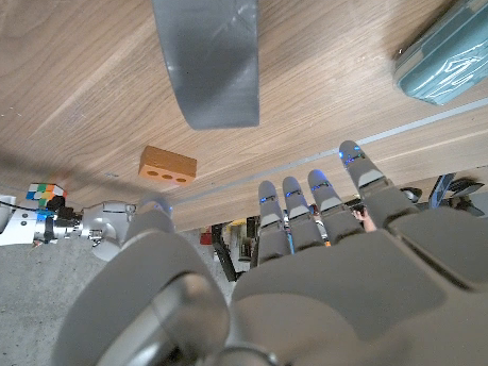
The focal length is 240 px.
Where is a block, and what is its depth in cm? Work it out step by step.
Pixel: (167, 166)
Endpoints: (141, 160), (195, 174)
Span in pixels = sqrt((195 - 141)^2 + (174 - 160)^2) = 56 px
Actual span: about 10.3 cm
Depth = focal length * actual span / span in pixels = 240 * 10.3 / 56 = 44.1 cm
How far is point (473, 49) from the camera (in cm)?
21.8
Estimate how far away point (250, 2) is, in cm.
11.3
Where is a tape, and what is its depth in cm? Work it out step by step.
Pixel: (208, 48)
Endpoints: (164, 57), (257, 56)
Span in pixels = sqrt((257 - 164)^2 + (57 - 56)^2) = 93 px
Actual span: about 5.1 cm
Depth = focal length * actual span / span in pixels = 240 * 5.1 / 93 = 13.2 cm
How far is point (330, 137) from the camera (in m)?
0.42
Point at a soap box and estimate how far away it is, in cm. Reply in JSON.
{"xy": [476, 39], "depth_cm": 21.2}
